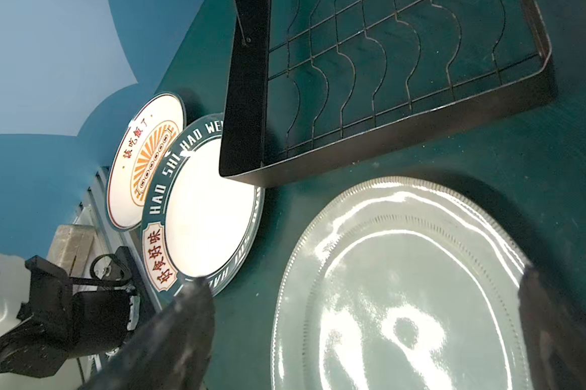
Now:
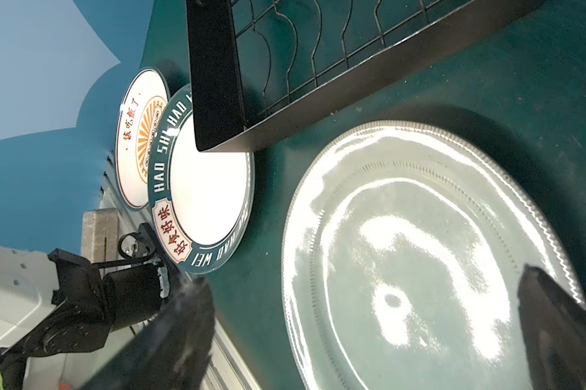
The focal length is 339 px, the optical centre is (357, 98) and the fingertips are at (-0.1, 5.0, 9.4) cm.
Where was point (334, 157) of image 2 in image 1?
[348, 204]
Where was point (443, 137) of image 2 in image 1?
[456, 200]
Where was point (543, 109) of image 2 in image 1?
[546, 189]
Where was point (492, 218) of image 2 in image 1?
[495, 281]
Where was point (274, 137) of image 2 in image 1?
[293, 177]
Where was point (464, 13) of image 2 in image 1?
[489, 97]
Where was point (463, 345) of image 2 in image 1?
out of view
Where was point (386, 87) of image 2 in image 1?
[405, 148]
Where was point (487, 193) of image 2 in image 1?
[491, 257]
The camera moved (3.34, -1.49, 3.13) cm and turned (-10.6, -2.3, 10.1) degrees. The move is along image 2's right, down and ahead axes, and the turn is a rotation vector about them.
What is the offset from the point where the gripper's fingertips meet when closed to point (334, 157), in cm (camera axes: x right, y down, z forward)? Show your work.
Same point in image 1: (348, 204)
Lens distortion: small
With the camera's turn undone = (348, 204) rotated by (10.6, 2.3, -10.1) degrees = (374, 137)
Disparity in x = 374 − 334 = 40 px
Pixels from centre = 374 − 357 = 17 px
Depth = (focal length × move right − pixels from centre × move ahead) ÷ disparity = (339 × 3.34 − 17 × 3.13) ÷ 40 = (1132.26 − 53.21) ÷ 40 = 1079.05 ÷ 40 = 27.0 cm
Right of the camera ≈ -1.8 cm
Down from the camera ≈ 4.4 cm
Offset = (right, down, depth) − fingertips = (-1.8, 4.4, 27.0) − (-0.1, 5.0, 9.4) = (-1.7, -0.6, 17.6) cm
Would closing now pinch that exact spot? no
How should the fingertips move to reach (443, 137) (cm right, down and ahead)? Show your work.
Same point in image 1: (456, 200)
Lens distortion: small
With the camera's turn undone = (456, 200) rotated by (10.6, 2.3, -10.1) degrees = (478, 116)
Disparity in x = 478 − 443 = 35 px
Pixels from centre = 478 − 357 = 121 px
Depth = (focal length × move right − pixels from centre × move ahead) ÷ disparity = (339 × 3.34 − 121 × 3.13) ÷ 35 = (1132.26 − 378.73) ÷ 35 = 753.53 ÷ 35 = 21.5 cm
Right of the camera = (x − centre x) × depth ÷ focal length = (443 − 357) × 21.5 ÷ 339 = 5.5 cm
Down from the camera = (y − centre y) × depth ÷ focal length = (137 − 98) × 21.5 ÷ 339 = 2.5 cm
Offset = (right, down, depth) − fingertips = (5.5, 2.5, 21.5) − (-0.1, 5.0, 9.4) = (5.6, -2.5, 12.1) cm
Would closing now pinch that exact spot? no
